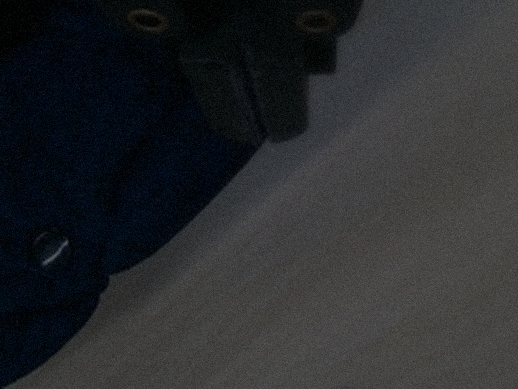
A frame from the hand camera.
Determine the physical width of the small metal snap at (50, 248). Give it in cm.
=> That'd be about 1.0 cm.
